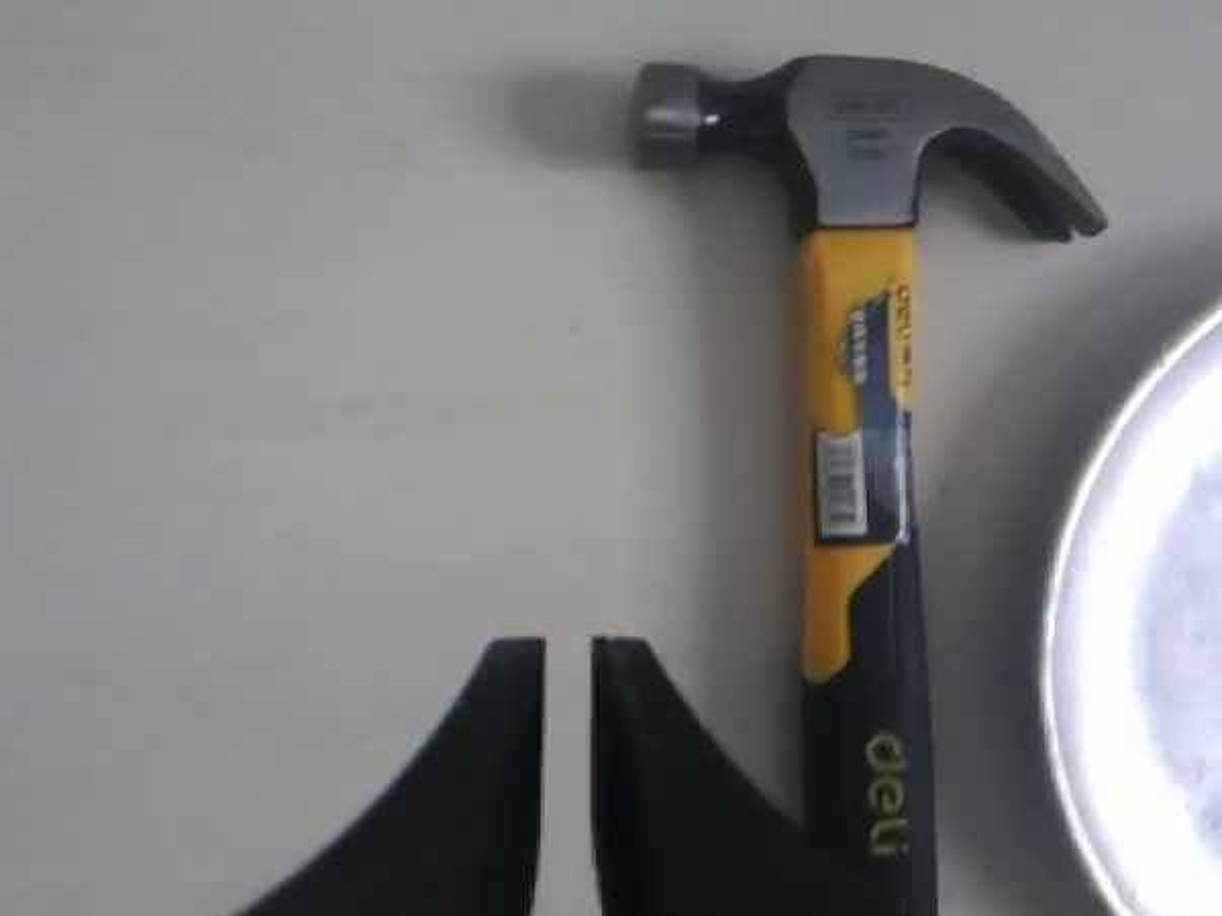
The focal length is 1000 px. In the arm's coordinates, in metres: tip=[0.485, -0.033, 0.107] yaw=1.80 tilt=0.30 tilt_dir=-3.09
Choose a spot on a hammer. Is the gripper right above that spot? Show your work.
Hammer: at (859, 409)
Going straight down, the gripper lands at: (544, 543)
Gap right in the picture ~ 0.071 m
Gap up in the picture ~ 0.034 m
Picture right, in the arm's axes = (cos(yaw), sin(yaw)) = (cos(1.80), sin(1.80)) = (-0.227, 0.974)
Picture up, in the arm's axes = (-sin(yaw), cos(yaw)) = (-0.974, -0.227)
Move = gap right * picture right + gap up * picture up = 0.071 * (-0.227, 0.974) + 0.034 * (-0.974, -0.227) = (-0.049, 0.061) m
Target = tip + move = (0.485, -0.033) + (-0.049, 0.061) = (0.436, 0.028) m
Distance to move = sqrt((-0.049)**2 + 0.061**2) = 0.078 m
Lined up (within 0.02 m)? 0.078 >= 0.02, so no
